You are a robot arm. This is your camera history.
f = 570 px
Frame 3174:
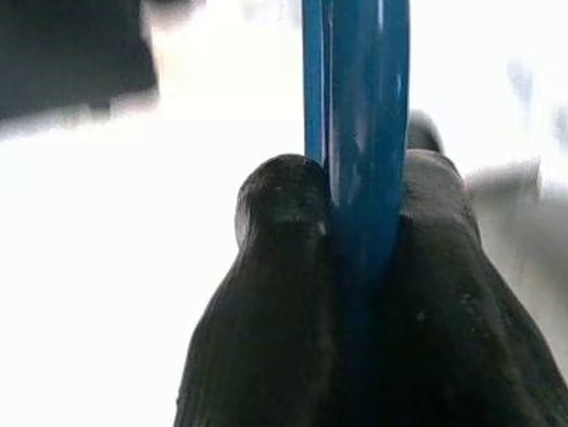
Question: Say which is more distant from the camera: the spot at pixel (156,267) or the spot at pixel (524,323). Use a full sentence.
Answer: In terms of distance to the camera, between the spot at pixel (156,267) and the spot at pixel (524,323) the larger belongs to the spot at pixel (156,267).

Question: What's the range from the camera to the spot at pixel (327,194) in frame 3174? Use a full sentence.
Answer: The distance between the camera and the spot at pixel (327,194) in frame 3174 comes out to 7.8 cm.

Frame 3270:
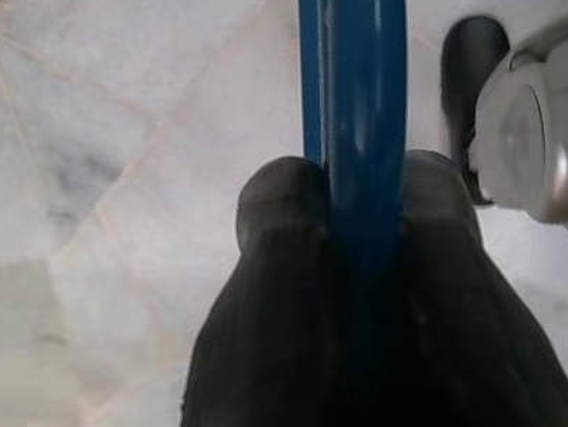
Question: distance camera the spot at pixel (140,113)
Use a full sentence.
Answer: Measured from the camera, the spot at pixel (140,113) is 62.3 cm away.

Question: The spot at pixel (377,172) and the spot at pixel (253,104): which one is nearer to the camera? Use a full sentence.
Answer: From the camera's viewpoint, the closer of the spot at pixel (377,172) and the spot at pixel (253,104) is the spot at pixel (377,172).

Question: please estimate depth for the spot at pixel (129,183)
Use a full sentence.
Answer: The distance from the camera to the spot at pixel (129,183) is 65.1 cm.

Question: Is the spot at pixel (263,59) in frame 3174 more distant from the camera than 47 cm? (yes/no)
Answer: yes

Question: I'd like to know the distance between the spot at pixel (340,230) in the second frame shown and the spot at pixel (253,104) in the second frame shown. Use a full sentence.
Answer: The distance of the spot at pixel (340,230) in the second frame shown from the spot at pixel (253,104) in the second frame shown is about 55.1 cm.

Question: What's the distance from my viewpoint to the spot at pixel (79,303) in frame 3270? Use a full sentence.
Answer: The spot at pixel (79,303) in frame 3270 is at a depth of 70.7 cm.

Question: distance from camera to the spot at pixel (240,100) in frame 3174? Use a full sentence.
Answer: Seen from the camera, the spot at pixel (240,100) in frame 3174 lies at a depth of 60.4 cm.

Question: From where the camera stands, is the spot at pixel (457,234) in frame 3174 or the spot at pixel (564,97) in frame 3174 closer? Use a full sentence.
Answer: The nearer to the camera, of the spot at pixel (457,234) in frame 3174 and the spot at pixel (564,97) in frame 3174, is the spot at pixel (457,234) in frame 3174.

